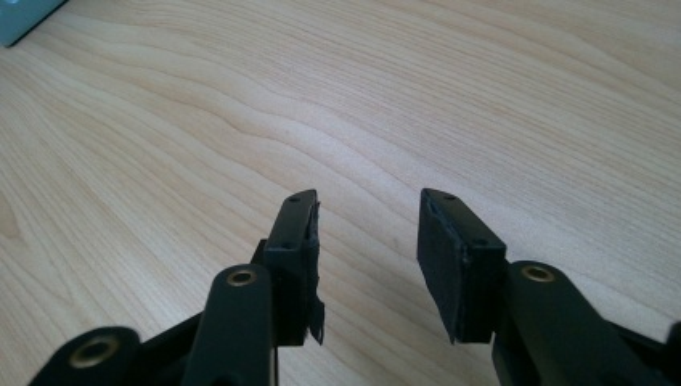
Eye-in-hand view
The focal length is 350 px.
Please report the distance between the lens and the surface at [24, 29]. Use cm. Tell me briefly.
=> Somewhere near 24.1 centimetres.
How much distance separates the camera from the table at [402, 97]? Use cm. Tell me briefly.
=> Maybe 17.0 centimetres.
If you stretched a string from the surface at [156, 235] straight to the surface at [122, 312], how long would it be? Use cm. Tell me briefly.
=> roughly 3.5 centimetres
